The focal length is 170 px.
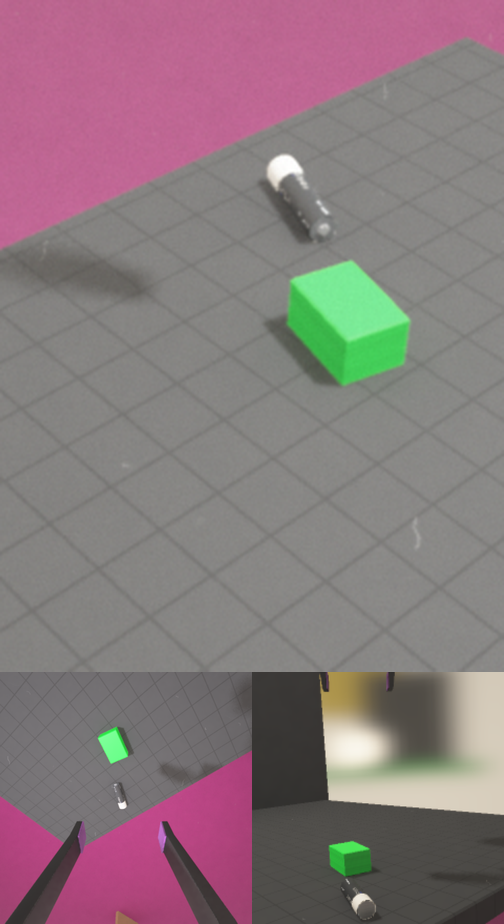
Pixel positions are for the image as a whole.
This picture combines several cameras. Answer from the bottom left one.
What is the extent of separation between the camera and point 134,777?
1.272 ft

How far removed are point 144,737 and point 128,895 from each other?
256.3 cm

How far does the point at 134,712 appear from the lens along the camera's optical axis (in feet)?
1.034

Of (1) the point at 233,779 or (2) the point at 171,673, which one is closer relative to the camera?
(2) the point at 171,673

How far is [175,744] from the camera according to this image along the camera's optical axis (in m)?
0.345

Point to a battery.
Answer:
(119,795)

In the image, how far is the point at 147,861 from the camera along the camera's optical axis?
198.3 centimetres

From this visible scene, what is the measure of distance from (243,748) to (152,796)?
0.213 meters

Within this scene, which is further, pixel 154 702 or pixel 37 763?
pixel 37 763

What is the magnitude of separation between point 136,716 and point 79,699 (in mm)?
107

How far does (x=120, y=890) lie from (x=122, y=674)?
8.309 feet

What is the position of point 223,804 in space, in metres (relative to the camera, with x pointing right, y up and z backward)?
(0.876, -0.059, -1.529)

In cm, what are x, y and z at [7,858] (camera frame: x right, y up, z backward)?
(-141.2, -72.6, -201.5)

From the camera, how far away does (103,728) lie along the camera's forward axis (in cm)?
33.2

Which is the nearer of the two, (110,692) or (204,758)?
(110,692)

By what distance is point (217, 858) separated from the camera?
1935 millimetres

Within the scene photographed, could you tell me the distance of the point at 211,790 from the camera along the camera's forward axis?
1.454m

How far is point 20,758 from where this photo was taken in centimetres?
36.8

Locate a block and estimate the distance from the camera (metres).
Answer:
[113, 745], 0.318 metres
